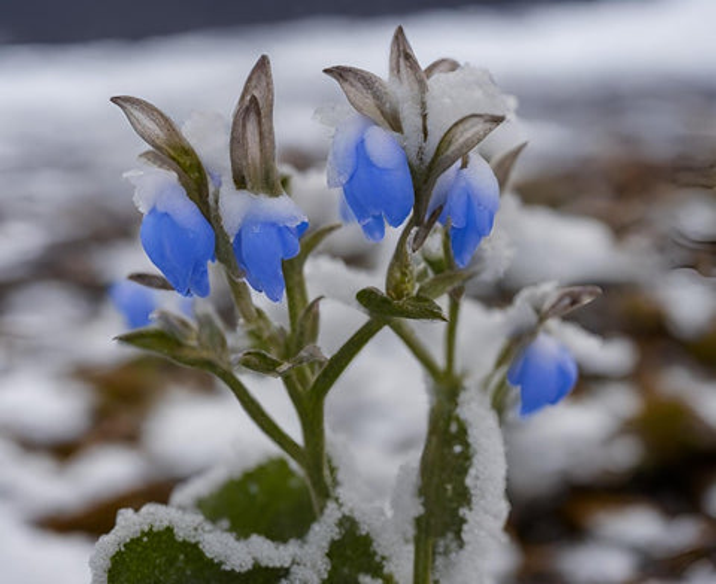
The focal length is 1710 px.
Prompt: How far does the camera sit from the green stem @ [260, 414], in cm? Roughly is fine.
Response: 33 cm

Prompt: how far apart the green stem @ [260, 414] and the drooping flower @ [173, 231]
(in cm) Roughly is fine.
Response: 6 cm

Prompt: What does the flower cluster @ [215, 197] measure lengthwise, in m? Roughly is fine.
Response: 0.04 m

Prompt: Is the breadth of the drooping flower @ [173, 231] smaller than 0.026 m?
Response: yes

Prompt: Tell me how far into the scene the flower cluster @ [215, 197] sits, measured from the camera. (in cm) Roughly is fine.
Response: 29 cm

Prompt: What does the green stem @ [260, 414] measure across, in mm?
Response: 3 mm

